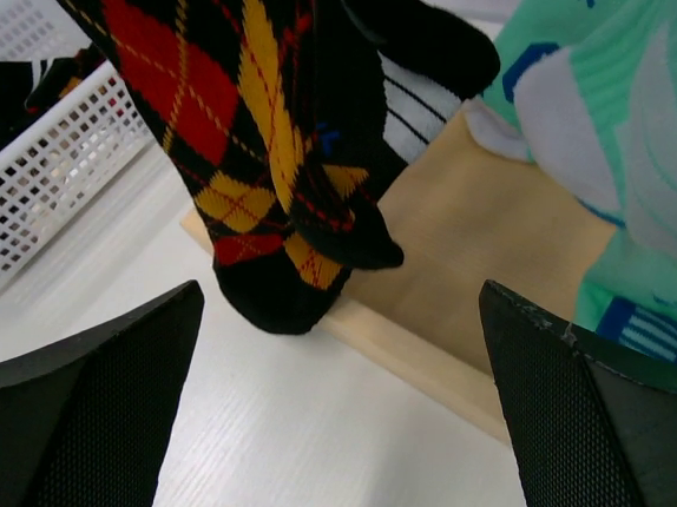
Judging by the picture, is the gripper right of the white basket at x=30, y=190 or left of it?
right
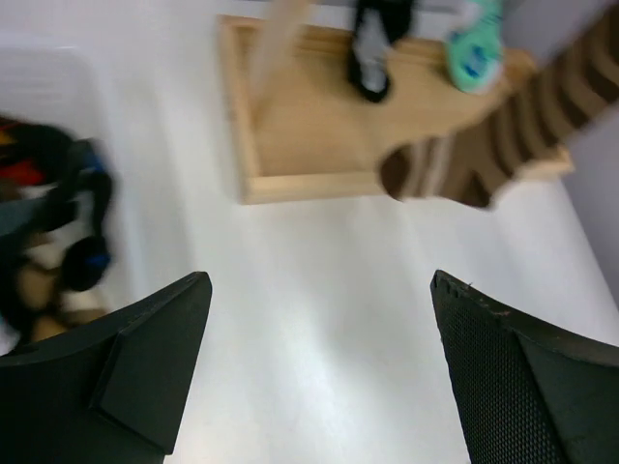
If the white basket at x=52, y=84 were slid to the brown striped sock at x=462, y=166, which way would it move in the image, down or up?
down
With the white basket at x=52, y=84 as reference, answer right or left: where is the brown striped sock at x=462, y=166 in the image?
right
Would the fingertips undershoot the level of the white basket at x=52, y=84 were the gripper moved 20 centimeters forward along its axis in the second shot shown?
yes
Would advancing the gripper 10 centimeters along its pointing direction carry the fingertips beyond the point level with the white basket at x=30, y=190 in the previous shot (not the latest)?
no
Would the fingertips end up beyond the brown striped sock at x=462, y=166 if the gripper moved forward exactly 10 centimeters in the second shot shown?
no
